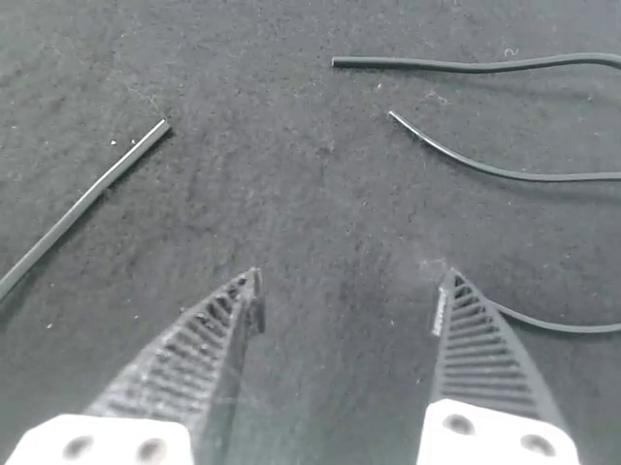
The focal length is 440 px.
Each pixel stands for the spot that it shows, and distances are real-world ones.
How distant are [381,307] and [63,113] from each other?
0.162 meters

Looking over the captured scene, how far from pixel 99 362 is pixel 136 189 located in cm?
7.0

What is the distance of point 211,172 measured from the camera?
0.188m

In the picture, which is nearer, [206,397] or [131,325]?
[206,397]

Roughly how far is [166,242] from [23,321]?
2.36 inches

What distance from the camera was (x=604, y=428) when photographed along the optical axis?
15.5 cm

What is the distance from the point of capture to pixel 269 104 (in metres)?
0.198

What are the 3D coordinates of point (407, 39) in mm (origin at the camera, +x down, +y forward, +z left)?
(-89, 209, -48)

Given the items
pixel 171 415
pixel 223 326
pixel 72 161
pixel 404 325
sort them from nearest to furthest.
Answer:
pixel 171 415 < pixel 223 326 < pixel 404 325 < pixel 72 161

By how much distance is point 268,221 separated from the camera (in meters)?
0.181

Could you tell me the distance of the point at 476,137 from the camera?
0.631ft

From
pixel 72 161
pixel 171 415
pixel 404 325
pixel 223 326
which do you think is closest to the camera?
pixel 171 415

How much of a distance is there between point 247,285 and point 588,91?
0.181 m

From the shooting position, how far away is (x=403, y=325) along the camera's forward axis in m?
0.167

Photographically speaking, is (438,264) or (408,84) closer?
(438,264)

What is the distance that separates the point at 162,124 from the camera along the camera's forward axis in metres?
0.195

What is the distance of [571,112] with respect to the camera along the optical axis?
0.196m

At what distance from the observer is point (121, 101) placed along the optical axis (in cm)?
19.9

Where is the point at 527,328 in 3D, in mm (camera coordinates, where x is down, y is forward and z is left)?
(39, 167, -83)

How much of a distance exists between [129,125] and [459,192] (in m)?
0.145

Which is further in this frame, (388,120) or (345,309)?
(388,120)

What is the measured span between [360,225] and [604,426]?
11.3 cm

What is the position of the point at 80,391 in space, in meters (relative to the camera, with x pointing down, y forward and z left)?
(0.060, 0.161, 0.082)
